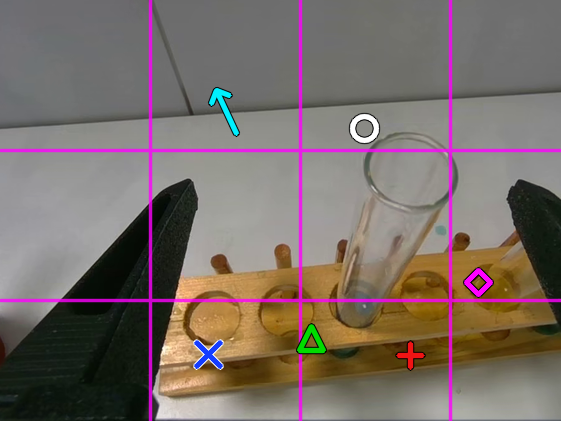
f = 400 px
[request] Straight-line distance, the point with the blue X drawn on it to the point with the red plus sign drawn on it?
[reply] 123 mm
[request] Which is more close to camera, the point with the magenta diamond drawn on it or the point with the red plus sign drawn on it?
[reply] the point with the magenta diamond drawn on it
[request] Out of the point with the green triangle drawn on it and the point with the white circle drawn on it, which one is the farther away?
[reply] the point with the white circle drawn on it
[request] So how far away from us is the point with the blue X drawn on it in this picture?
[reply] 161 mm
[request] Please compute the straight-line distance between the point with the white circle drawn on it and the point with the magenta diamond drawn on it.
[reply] 198 mm
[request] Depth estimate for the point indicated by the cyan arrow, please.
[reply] 339 mm
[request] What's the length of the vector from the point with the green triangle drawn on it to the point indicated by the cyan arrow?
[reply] 242 mm
